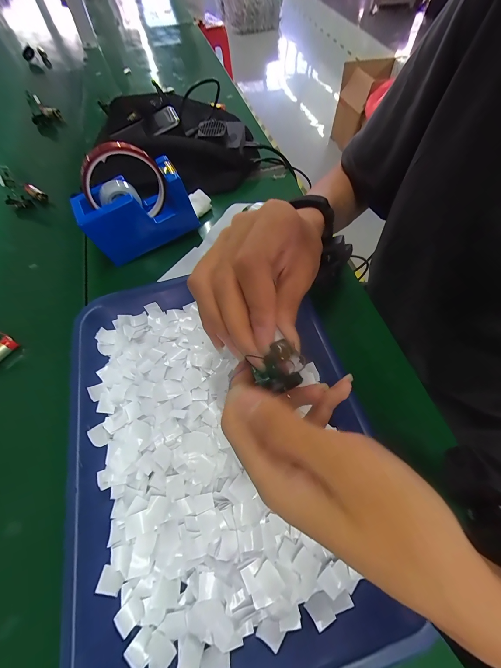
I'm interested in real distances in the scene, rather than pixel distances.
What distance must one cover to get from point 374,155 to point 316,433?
30.9cm

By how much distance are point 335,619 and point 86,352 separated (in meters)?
0.302

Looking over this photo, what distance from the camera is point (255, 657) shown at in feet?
0.536

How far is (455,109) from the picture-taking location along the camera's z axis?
179mm

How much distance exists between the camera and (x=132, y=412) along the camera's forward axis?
0.237m

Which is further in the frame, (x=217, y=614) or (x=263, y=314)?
(x=217, y=614)

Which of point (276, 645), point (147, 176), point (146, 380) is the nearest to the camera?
point (276, 645)

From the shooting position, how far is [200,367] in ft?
0.833

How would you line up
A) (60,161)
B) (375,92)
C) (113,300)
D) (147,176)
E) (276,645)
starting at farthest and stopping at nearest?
(375,92), (60,161), (147,176), (113,300), (276,645)

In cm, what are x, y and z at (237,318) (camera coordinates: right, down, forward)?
(-0.7, -0.8, 13.8)

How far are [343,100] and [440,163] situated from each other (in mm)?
2327

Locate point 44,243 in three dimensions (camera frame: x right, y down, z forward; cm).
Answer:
(-37.5, -16.5, 45.1)

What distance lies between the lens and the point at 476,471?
0.438 feet

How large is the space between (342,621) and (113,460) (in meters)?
0.210

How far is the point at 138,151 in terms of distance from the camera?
260 mm

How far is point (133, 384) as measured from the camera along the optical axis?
253 mm

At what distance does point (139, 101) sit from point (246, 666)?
648mm

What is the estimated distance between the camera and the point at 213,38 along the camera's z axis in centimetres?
176.7

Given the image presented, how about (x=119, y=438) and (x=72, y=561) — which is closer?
(x=72, y=561)

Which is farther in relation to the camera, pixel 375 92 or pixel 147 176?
pixel 375 92

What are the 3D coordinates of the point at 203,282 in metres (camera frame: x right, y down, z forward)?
(-0.028, -0.031, 0.148)

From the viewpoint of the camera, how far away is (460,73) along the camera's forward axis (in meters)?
0.169

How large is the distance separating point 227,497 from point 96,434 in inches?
5.08
